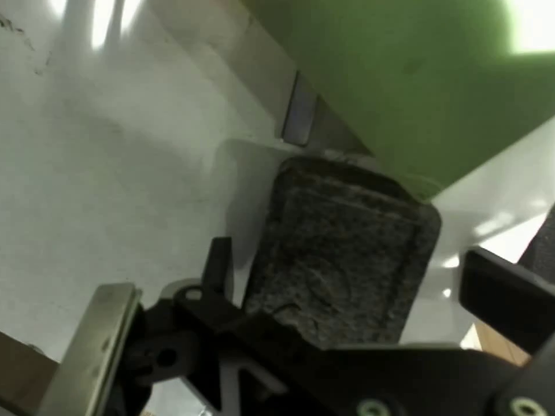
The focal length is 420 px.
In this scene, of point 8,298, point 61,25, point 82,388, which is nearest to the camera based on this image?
point 82,388

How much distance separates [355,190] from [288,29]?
0.050m

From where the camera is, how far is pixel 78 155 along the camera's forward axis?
0.164 m

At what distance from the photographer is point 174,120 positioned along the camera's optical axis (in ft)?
0.502

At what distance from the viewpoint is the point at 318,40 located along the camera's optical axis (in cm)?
10.6

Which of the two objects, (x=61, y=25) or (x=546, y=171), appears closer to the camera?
(x=546, y=171)

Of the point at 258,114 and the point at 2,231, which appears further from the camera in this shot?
the point at 2,231

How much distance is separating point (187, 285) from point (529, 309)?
0.086 metres

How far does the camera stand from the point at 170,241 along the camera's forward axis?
0.165 metres

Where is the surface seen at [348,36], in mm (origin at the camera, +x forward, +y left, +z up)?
(103, -17, 42)

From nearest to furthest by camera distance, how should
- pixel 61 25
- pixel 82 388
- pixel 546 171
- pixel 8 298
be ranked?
pixel 82 388, pixel 546 171, pixel 61 25, pixel 8 298

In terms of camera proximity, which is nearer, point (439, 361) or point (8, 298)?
point (439, 361)

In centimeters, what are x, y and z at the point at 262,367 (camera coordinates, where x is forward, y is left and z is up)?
(8.3, 0.3, -3.1)

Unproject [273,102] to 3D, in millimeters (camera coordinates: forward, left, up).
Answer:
(143, 1, 36)

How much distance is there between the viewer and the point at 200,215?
0.160 m

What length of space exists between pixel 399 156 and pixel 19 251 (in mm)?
159

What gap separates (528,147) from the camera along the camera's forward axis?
0.424 feet

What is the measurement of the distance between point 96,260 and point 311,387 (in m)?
0.128

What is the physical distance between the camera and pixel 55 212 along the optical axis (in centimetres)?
17.2

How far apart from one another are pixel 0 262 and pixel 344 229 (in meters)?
0.147

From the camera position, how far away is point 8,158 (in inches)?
6.71

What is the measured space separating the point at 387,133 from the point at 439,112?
0.043 ft

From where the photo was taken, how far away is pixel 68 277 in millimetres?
176
